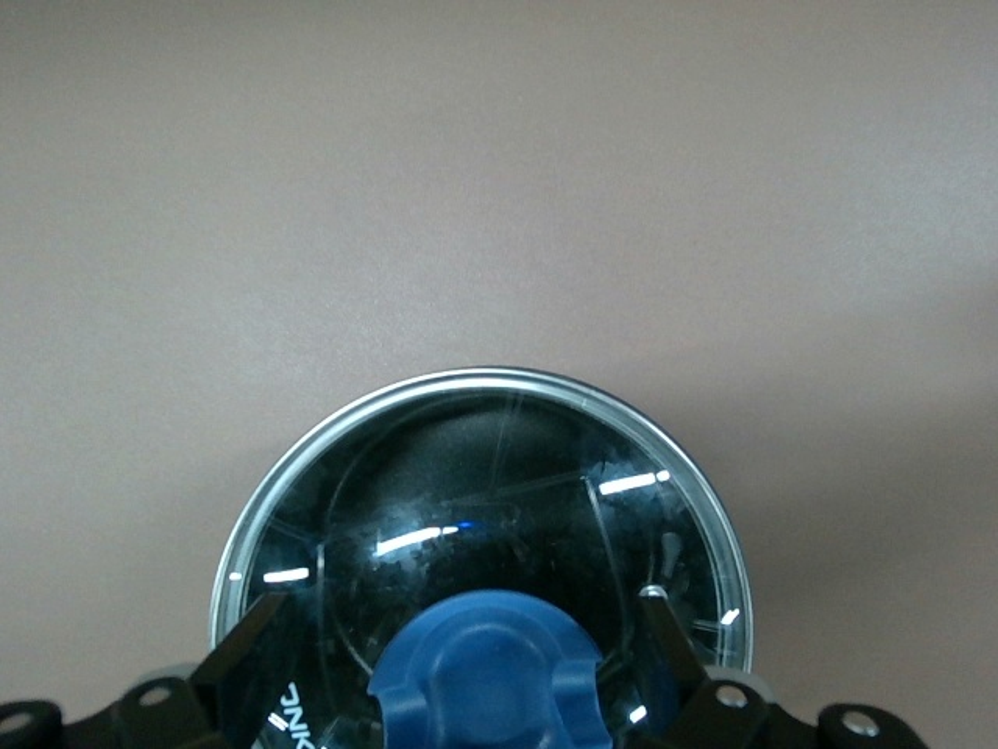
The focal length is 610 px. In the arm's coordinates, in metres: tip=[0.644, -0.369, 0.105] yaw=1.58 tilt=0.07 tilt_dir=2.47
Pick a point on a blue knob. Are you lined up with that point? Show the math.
Blue knob: pixel (485, 687)
Going straight down, the gripper lands at: (465, 609)
Error right in the picture ~ 0.004 m
Error up in the picture ~ -0.006 m
Picture right, in the arm's axes = (cos(yaw), sin(yaw)) = (cos(1.58), sin(1.58)) = (-0.009, 1.000)
Picture up, in the arm's axes = (-sin(yaw), cos(yaw)) = (-1.000, -0.009)
Move = error right * picture right + error up * picture up = 0.004 * (-0.009, 1.000) + (-0.006) * (-1.000, -0.009) = (0.006, 0.004) m
Goal = tip + move = (0.644, -0.369) + (0.006, 0.004) = (0.650, -0.365) m
Length of the move = sqrt(0.006**2 + 0.004**2) = 0.007 m
Lined up (within 0.02 m)? 0.007 < 0.02, so yes
